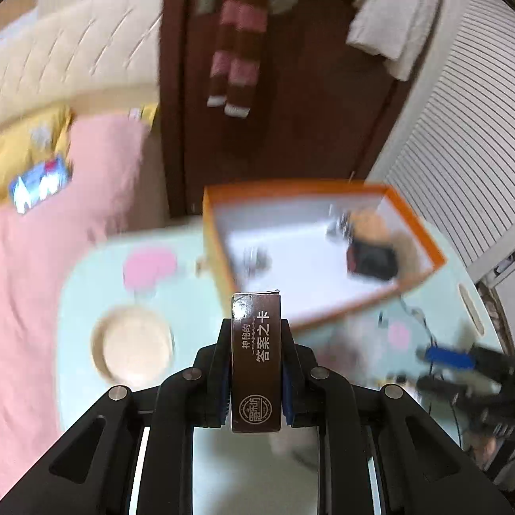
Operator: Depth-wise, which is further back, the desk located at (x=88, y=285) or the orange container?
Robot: the orange container
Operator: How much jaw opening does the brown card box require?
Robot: about 1.8 cm
